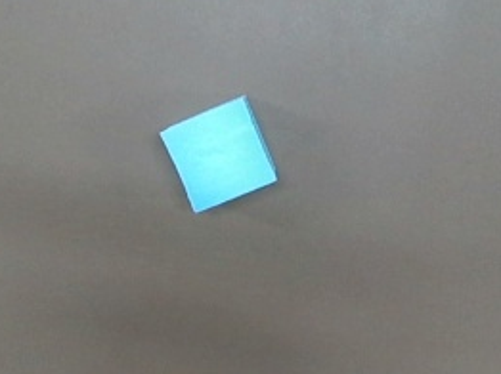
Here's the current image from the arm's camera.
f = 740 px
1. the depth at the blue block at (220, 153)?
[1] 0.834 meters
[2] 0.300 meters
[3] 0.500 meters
3
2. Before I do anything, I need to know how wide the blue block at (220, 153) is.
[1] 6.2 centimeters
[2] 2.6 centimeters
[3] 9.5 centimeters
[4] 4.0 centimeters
1
